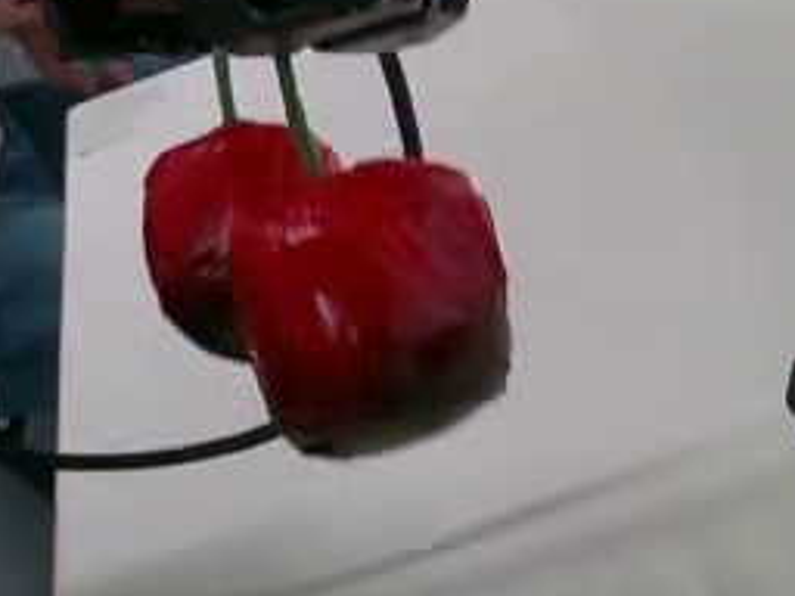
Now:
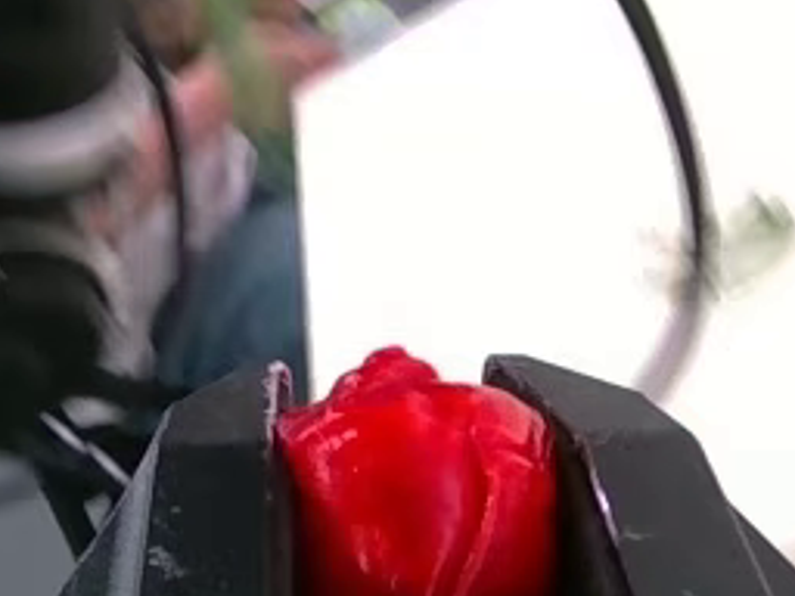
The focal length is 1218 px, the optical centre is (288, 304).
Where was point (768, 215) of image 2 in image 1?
hidden
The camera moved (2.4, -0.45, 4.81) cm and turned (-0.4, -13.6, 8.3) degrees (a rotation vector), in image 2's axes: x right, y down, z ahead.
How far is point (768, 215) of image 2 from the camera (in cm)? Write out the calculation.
In image 1: hidden, so can't triangulate
Depth ≈ 36.9 cm
